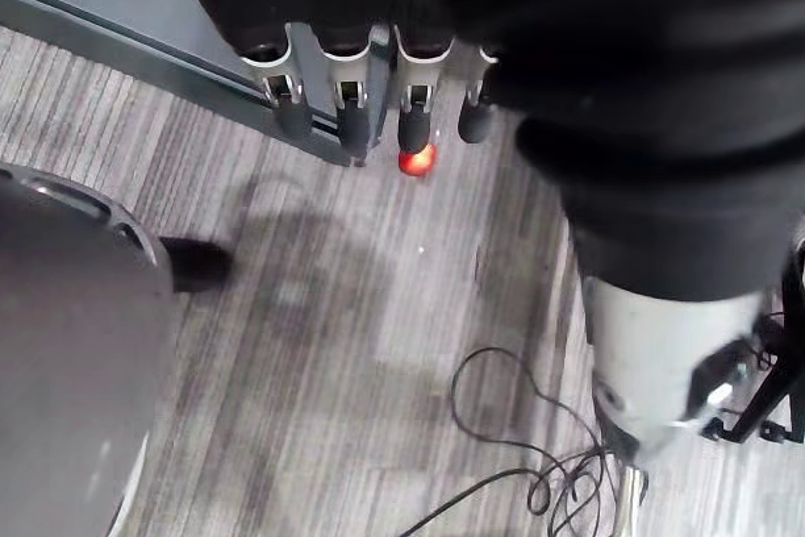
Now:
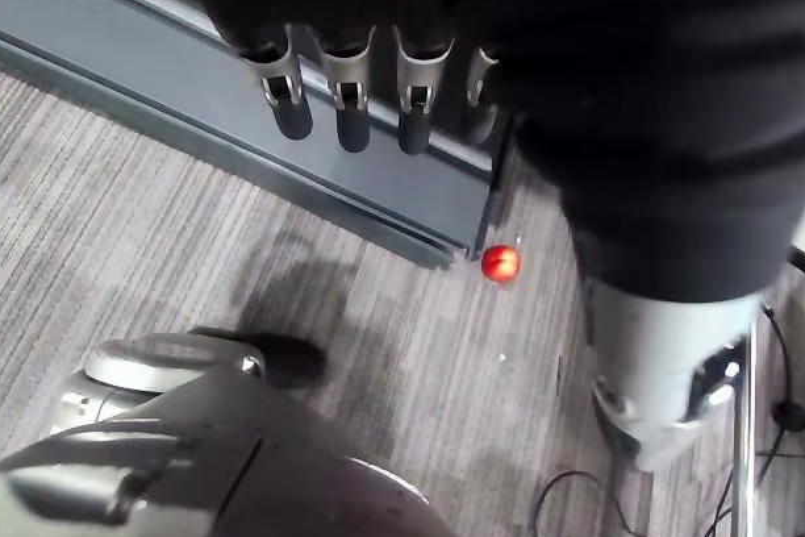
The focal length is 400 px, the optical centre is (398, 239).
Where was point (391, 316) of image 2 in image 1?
[302, 214]
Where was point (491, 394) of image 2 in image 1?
[410, 284]
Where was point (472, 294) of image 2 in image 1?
[389, 189]
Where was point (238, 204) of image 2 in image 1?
[108, 97]
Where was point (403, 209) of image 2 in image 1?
hidden
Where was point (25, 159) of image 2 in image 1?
out of view
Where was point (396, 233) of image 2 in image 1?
hidden
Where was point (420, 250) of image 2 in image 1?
[322, 142]
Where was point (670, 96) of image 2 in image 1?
on the gripper
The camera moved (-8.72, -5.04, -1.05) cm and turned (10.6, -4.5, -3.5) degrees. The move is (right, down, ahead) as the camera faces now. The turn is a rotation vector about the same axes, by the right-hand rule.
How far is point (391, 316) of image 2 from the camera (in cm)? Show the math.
Match in image 1: (302, 214)
Lens distortion: small
Without the rotation = (302, 214) rotated by (-10.6, 4.5, 3.5) degrees = (334, 283)
Disparity in x = 334 − 391 = -57 px
Pixels from centre = 334 − 398 = -64 px
Depth = (focal length × move right − pixels from centre × move ahead) ÷ disparity = (400 × (-8.72) − (-64) × (-1.05)) ÷ (-57) = (-3488 − 67.2) ÷ (-57) = -3555.2 ÷ (-57) = 62.4 cm
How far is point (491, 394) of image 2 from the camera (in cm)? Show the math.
Match in image 1: (410, 284)
Lens distortion: small
Without the rotation = (410, 284) rotated by (-10.6, 4.5, 3.5) degrees = (438, 364)
Disparity in x = 438 − 491 = -53 px
Pixels from centre = 438 − 398 = 40 px
Depth = (focal length × move right − pixels from centre × move ahead) ÷ disparity = (400 × (-8.72) − 40 × (-1.05)) ÷ (-53) = (-3488 − (-42)) ÷ (-53) = -3446 ÷ (-53) = 65.0 cm
